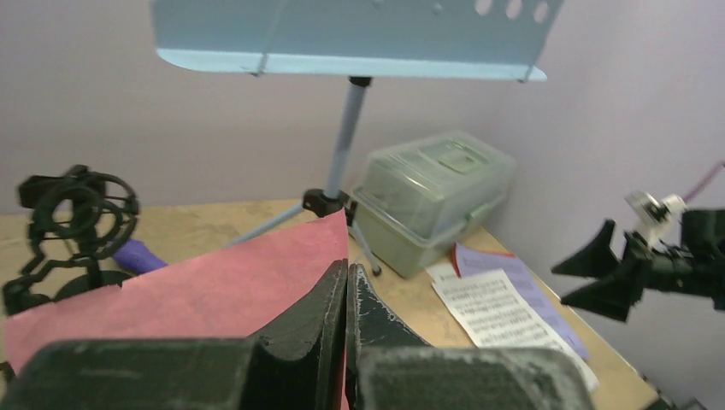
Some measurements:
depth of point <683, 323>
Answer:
~0.717 meters
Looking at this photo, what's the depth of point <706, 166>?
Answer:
~0.675 meters
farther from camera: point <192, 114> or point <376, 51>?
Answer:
point <192, 114>
